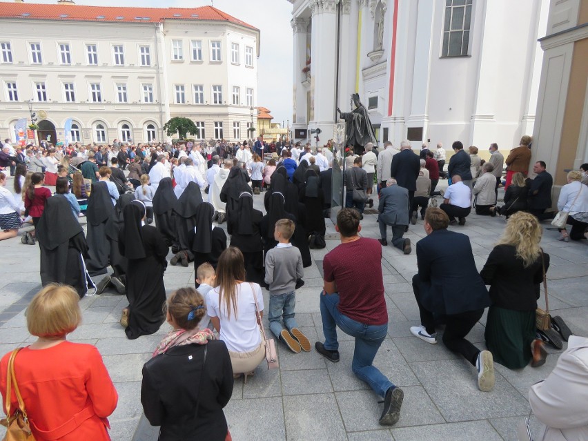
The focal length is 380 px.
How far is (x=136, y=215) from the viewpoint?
450 centimetres

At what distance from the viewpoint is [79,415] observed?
2115 millimetres

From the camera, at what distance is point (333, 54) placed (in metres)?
29.4

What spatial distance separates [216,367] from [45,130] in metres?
49.9

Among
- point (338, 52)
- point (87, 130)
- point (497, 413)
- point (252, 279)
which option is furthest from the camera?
point (87, 130)

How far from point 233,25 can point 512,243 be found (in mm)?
45724

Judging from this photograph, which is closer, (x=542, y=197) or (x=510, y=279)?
(x=510, y=279)

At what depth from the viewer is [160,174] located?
10.3 metres

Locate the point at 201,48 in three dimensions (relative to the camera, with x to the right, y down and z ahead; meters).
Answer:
(-10.33, -19.12, 42.62)

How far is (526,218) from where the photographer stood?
3682 millimetres

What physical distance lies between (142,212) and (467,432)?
400 centimetres

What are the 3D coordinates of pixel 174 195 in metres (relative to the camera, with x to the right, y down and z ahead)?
(-2.32, -0.48, 7.41)

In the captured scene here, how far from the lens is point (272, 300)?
4461 mm

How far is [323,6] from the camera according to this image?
94.2 feet

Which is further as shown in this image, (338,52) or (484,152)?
(338,52)

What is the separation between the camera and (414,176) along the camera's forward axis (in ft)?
30.9

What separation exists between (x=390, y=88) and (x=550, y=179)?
1258cm

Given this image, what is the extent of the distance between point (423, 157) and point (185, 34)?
38304 millimetres

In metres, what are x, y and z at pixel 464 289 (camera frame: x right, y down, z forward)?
(1.67, 0.67, 3.74)

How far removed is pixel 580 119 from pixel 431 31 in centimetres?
999

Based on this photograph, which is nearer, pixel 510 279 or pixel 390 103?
pixel 510 279

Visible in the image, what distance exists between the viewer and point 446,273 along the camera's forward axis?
378 cm

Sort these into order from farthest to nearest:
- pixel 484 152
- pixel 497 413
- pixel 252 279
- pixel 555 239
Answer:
pixel 484 152 > pixel 555 239 > pixel 252 279 > pixel 497 413
